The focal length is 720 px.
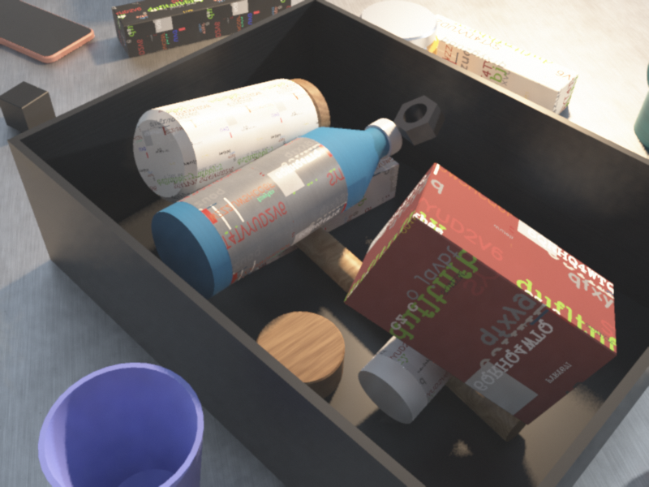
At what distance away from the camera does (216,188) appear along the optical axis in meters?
0.472

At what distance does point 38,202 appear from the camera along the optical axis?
51.4 cm

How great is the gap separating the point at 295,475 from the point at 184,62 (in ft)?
1.064

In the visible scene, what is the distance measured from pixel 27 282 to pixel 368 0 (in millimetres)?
547

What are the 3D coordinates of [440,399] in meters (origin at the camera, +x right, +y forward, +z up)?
(0.079, 0.492, -0.107)

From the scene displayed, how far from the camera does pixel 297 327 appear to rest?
499 millimetres

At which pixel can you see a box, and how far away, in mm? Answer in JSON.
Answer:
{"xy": [486, 297], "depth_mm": 382}

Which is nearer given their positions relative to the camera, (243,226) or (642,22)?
(243,226)

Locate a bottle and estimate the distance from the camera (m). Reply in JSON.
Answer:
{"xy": [269, 204], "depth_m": 0.474}

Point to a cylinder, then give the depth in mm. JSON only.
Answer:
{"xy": [307, 349], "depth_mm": 487}

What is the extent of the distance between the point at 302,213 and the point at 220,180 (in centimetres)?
6.0

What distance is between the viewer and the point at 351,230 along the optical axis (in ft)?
1.979

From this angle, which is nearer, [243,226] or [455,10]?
[243,226]

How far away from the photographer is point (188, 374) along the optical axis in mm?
472

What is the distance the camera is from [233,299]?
549 millimetres

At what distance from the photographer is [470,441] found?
0.471 m

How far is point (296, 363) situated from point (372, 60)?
11.31 inches

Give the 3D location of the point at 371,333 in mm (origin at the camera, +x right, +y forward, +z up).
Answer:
(34, 530, -66)

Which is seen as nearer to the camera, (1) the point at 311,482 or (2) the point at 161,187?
(1) the point at 311,482

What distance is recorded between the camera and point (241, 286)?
21.94 inches
